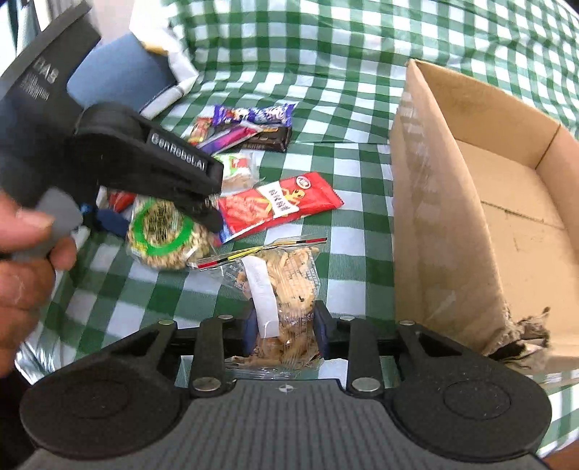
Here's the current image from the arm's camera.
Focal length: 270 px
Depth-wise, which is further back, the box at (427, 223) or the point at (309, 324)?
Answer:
The box at (427, 223) sits farther back.
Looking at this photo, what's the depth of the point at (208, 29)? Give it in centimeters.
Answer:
Maybe 40.6 cm.
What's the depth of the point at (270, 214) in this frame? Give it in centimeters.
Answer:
The point at (270, 214) sits about 26.2 cm away.
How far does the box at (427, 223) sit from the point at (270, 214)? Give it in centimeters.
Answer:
I get 14.8 cm.
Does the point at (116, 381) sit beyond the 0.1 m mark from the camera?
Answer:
No.
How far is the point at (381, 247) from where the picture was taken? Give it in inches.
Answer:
That's 9.7 in.
